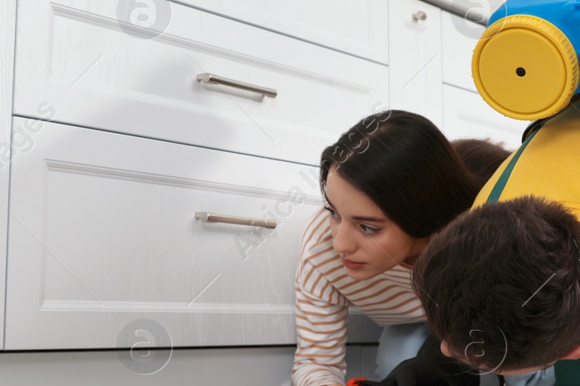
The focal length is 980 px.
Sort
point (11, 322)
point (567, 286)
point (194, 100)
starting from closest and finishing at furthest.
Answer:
point (567, 286) → point (11, 322) → point (194, 100)

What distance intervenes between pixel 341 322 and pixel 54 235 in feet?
1.61

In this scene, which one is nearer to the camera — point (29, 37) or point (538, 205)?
point (538, 205)

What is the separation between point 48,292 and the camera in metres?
1.37

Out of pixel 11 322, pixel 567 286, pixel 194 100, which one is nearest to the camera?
pixel 567 286

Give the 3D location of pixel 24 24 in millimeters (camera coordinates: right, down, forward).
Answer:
(-369, -234, 1364)

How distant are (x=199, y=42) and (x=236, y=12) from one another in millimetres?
102

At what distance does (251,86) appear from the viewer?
1643mm

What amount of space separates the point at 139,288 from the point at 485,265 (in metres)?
0.67

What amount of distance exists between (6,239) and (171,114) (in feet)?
1.11

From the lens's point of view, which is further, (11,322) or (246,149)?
(246,149)

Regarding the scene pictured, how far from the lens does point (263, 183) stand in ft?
5.49

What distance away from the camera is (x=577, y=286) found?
3.19 feet

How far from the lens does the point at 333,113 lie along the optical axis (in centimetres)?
181

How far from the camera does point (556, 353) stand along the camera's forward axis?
999mm

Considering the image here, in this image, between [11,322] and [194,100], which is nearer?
[11,322]

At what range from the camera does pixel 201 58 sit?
158cm

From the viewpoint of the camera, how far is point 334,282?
5.14 ft

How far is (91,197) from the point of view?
142 cm

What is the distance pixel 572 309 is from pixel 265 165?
79 cm

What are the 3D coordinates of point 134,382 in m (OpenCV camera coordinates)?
(-0.23, 0.29, 1.49)

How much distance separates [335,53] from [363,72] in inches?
3.4

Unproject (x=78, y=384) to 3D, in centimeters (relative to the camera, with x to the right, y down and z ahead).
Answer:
(-31, 28, 143)
